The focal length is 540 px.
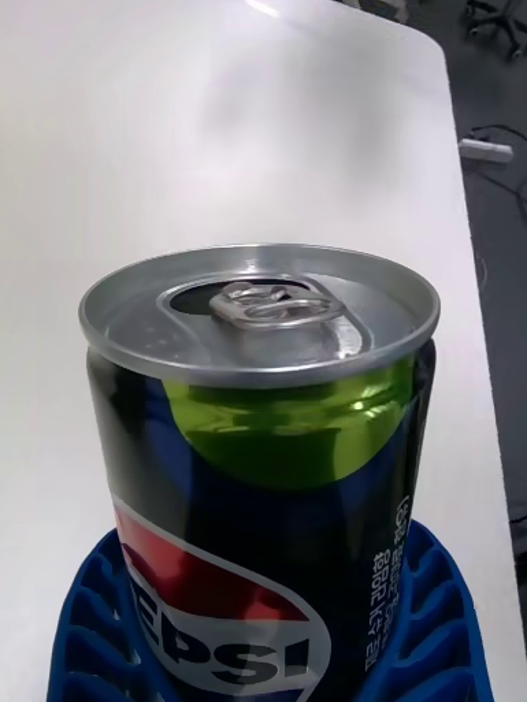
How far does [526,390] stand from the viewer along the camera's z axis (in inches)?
59.93

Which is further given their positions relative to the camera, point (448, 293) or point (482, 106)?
point (482, 106)

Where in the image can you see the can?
(263, 456)

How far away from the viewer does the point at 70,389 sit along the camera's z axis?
30.5cm

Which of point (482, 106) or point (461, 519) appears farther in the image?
point (482, 106)

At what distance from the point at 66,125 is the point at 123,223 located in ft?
0.353

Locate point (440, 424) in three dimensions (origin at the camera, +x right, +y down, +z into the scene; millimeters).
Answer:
(117, 49, 354)

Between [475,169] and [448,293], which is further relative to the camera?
[475,169]

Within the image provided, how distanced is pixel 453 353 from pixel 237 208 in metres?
0.196

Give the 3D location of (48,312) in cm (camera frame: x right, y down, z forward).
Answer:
(-13.0, -2.3, 32.7)

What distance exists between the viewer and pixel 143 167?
0.412m

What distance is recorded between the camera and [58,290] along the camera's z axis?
336mm

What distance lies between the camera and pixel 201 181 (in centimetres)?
42.0

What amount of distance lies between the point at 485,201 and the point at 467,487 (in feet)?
6.118

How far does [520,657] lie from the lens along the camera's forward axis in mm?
287

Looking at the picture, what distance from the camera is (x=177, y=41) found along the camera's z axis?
0.513 meters

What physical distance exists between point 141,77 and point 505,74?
2613 millimetres

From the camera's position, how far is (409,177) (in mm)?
492
